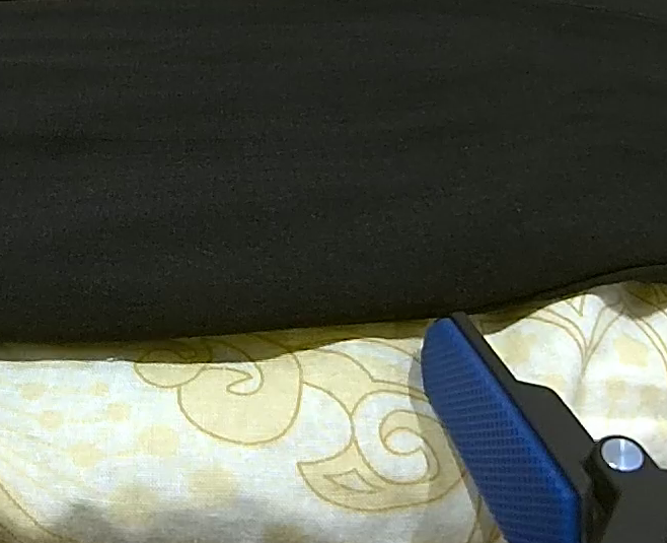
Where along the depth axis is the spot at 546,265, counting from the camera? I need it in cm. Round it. Looks like 14 cm.
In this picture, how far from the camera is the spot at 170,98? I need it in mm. 166 mm from the camera.
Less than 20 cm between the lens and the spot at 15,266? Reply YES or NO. YES
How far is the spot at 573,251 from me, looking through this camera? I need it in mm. I'd say 139 mm.
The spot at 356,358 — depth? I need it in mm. Depth: 121 mm.
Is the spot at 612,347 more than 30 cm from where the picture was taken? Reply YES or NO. NO
